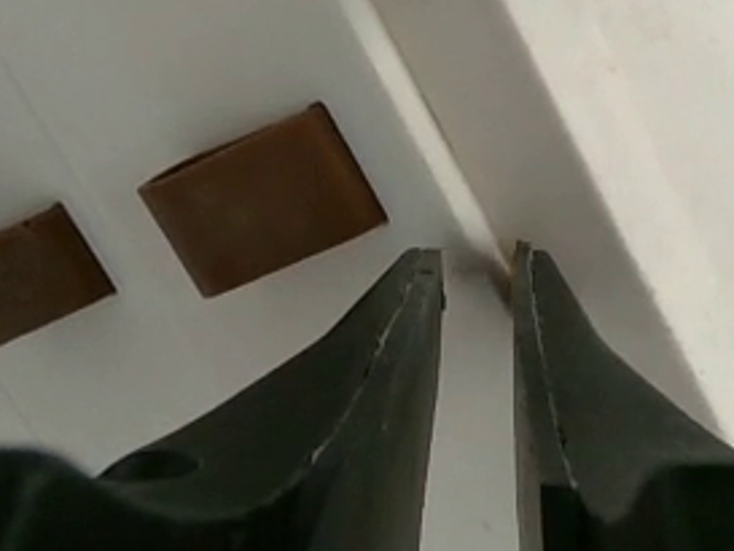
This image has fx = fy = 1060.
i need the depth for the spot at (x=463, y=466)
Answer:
181 mm
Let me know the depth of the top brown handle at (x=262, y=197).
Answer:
164 mm
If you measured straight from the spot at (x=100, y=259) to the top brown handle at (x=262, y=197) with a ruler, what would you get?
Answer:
56 mm
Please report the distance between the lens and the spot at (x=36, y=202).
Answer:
210 mm
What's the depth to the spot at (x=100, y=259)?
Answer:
207 mm
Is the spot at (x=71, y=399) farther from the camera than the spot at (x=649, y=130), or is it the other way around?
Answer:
the spot at (x=71, y=399)
